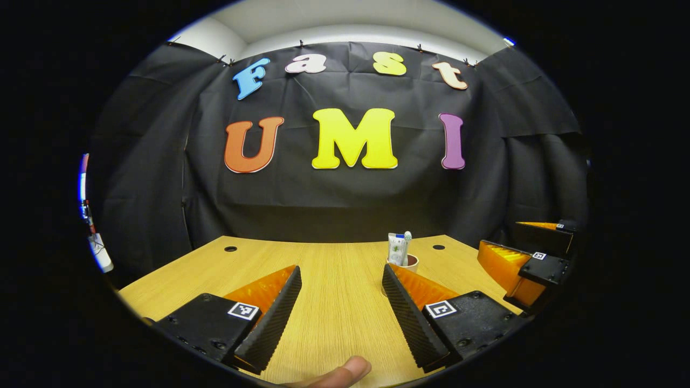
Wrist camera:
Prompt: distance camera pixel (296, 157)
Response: 54.2 centimeters

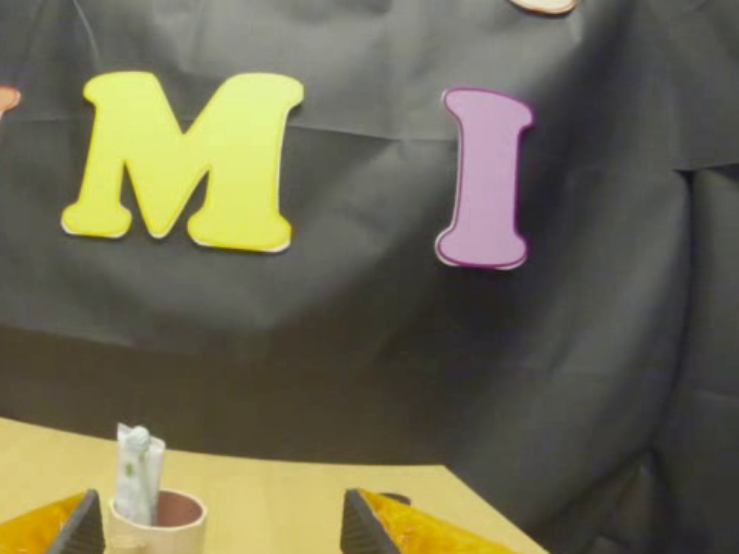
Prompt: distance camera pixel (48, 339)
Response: 60.9 centimeters

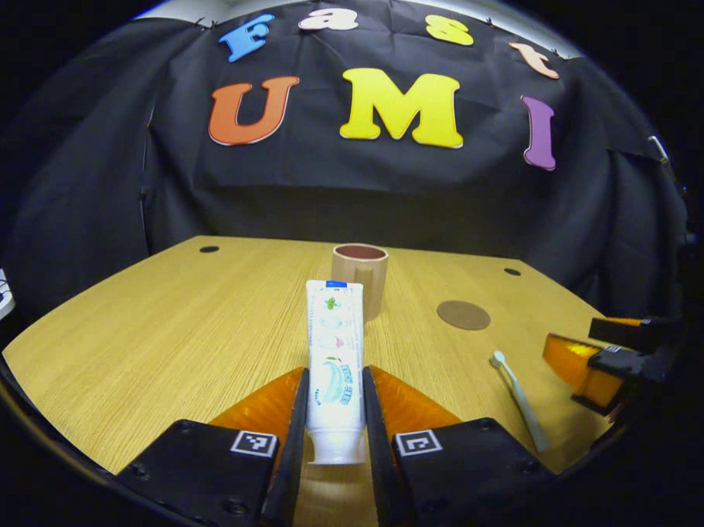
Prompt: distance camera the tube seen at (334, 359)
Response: 13.2 centimeters

